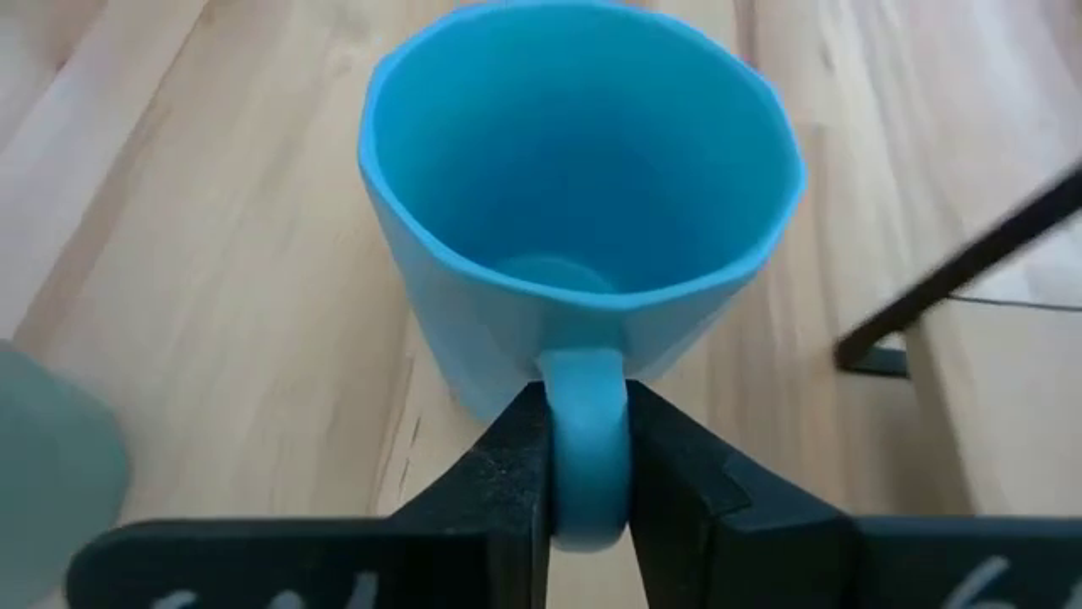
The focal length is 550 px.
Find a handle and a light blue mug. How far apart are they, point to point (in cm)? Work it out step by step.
Handle: pixel (580, 371), depth ≈ 9.5 cm
Light blue mug: pixel (584, 168), depth ≈ 15.9 cm
Gap across the image ≈ 5.2 cm
Depth gap = 15.9 − 9.5 = 6.4 cm
Total distance = √(gap across the image² + depth gap²) = √(5.2² + 6.4²) = 8.2 cm
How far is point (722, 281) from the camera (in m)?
0.094
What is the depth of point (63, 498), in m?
0.147
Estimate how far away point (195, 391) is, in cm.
18.6
